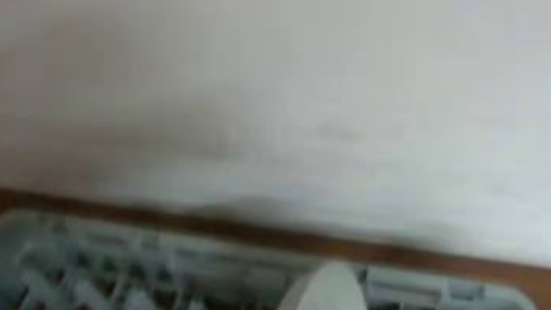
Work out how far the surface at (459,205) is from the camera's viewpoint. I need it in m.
Roughly 0.466 metres.

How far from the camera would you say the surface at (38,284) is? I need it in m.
About 0.502 metres from the camera.

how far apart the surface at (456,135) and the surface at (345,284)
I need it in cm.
I get 14.8 centimetres.

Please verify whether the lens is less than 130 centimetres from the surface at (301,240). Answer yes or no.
yes

